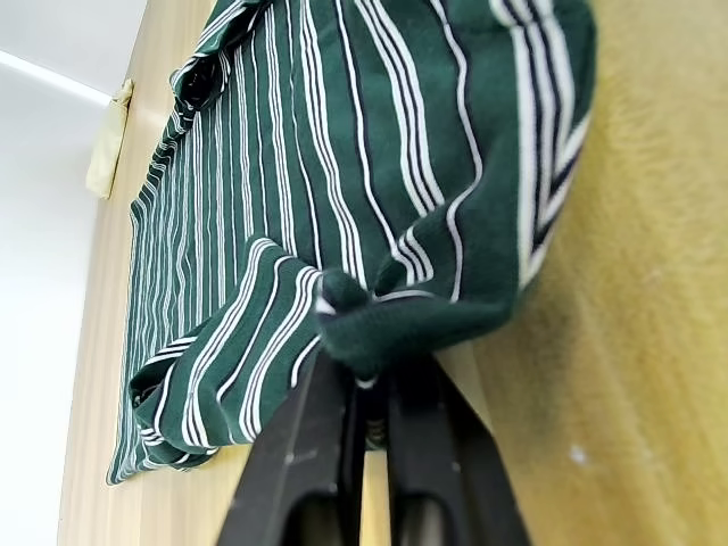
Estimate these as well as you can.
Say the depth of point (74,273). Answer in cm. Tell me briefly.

About 66.9 centimeters from the camera.

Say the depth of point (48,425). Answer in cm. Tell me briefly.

About 55.8 centimeters from the camera.

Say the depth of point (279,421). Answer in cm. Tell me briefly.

About 6.2 centimeters from the camera.

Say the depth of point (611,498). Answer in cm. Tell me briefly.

About 6.6 centimeters from the camera.

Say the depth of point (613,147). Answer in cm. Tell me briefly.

About 7.3 centimeters from the camera.

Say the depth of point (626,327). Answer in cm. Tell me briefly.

About 6.8 centimeters from the camera.

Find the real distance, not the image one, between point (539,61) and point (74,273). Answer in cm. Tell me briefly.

Just about 85.1 centimeters.

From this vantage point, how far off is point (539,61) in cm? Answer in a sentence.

I'd estimate 7.8 centimeters.

